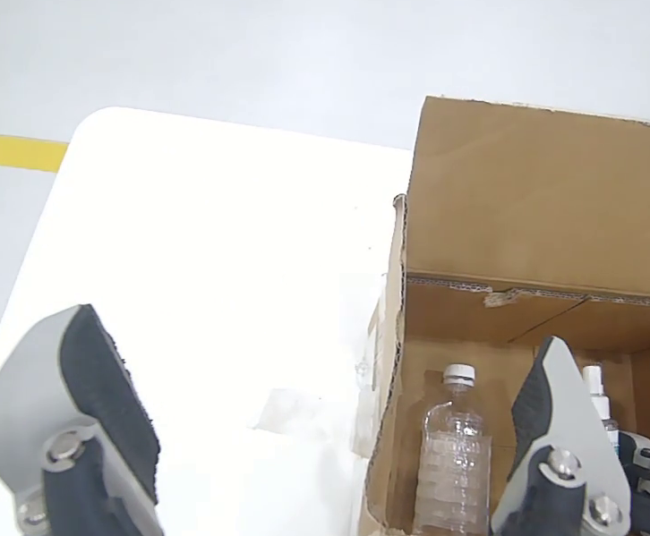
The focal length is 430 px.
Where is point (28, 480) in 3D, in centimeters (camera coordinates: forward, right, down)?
(7.8, -5.9, 4.2)

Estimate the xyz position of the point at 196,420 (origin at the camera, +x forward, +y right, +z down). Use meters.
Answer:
(0.429, -0.134, 0.158)

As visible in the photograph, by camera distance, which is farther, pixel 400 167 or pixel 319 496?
pixel 400 167

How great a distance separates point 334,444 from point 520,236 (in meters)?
0.268

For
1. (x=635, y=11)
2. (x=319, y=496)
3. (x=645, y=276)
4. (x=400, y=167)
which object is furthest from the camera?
(x=635, y=11)

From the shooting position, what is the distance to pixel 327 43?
4.632 feet

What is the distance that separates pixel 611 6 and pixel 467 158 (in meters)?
1.740

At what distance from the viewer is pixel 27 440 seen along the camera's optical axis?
79 mm

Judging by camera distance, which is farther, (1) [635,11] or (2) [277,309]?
(1) [635,11]

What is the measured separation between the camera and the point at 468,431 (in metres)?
0.381

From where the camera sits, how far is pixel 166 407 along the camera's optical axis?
1.419 feet

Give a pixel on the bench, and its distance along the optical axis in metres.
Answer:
(196, 247), 0.499 metres

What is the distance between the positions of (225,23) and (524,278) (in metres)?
1.439

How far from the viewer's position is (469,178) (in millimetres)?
288

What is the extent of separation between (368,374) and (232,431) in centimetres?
15.4

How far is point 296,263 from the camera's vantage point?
0.495 meters

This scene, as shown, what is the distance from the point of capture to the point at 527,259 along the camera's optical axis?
12.28 inches

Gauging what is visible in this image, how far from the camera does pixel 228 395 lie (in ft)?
1.441
